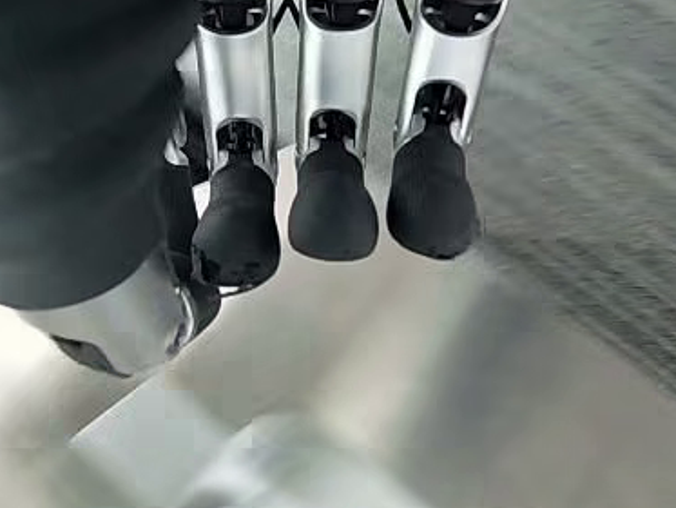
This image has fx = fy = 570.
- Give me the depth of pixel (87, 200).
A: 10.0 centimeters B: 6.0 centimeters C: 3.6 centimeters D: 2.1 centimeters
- B
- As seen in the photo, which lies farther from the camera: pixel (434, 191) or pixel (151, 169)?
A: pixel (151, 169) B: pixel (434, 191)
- B
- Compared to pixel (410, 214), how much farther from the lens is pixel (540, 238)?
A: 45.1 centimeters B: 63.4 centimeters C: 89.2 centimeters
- A
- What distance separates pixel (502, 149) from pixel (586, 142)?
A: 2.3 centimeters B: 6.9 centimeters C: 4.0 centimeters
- B
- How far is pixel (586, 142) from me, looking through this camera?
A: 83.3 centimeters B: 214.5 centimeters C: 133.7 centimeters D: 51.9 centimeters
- D
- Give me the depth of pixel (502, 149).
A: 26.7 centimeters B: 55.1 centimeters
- B
